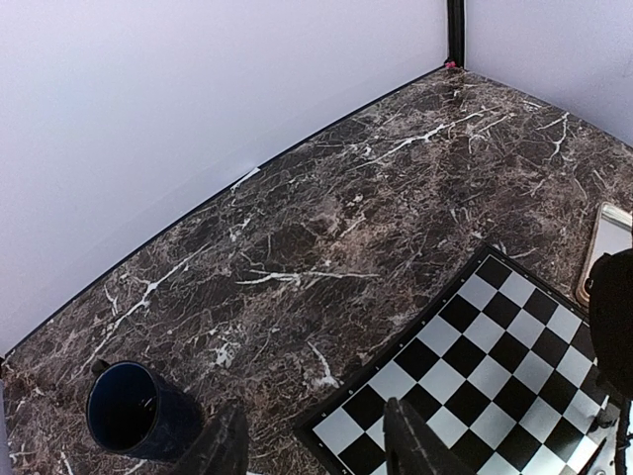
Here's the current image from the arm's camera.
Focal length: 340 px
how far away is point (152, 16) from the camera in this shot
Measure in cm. 34.0
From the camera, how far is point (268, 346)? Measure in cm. 34.6
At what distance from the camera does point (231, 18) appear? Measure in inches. 15.8
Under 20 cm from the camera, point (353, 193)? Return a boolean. false
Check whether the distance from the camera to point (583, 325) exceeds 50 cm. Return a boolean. false
